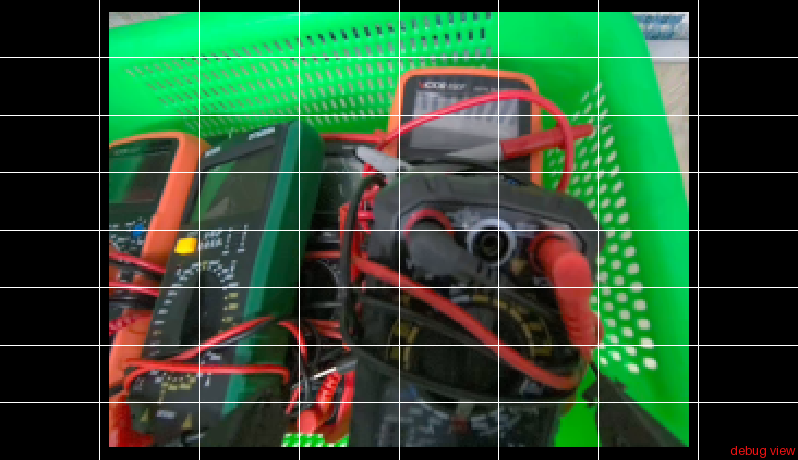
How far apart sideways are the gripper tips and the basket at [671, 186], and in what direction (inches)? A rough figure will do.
It's 4 inches to the right.
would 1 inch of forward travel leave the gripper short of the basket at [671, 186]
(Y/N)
Y.
